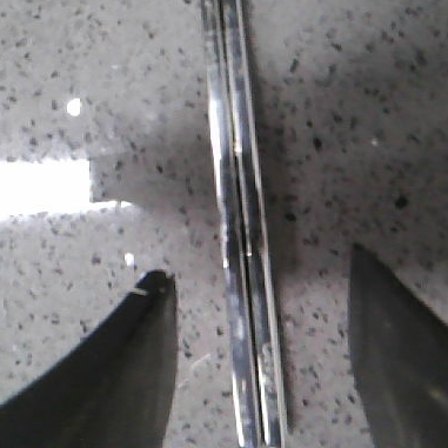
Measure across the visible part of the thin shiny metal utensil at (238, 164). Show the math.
Physical size ≈ 1.1 cm
Opposite edges: (214, 167), (257, 163)
Size in pixels = √((257 - 214)² + (167 - 163)²) = 43 px
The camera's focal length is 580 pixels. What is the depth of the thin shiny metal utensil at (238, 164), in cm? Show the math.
Depth = focal length × physical size / size in pixels = 580 × 1.1 / 43 = 14.8 cm
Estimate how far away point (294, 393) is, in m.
0.164
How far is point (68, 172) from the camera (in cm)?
15.2
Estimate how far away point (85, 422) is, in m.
0.067
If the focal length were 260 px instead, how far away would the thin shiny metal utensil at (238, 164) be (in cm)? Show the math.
Depth = focal length × physical size / size in pixels = 260 × 1.1 / 43 = 6.7 cm
